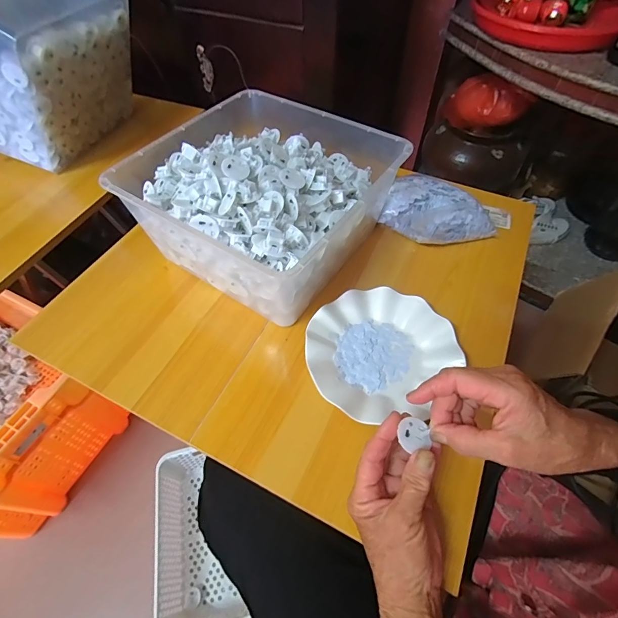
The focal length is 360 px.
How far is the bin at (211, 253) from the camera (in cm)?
51.3
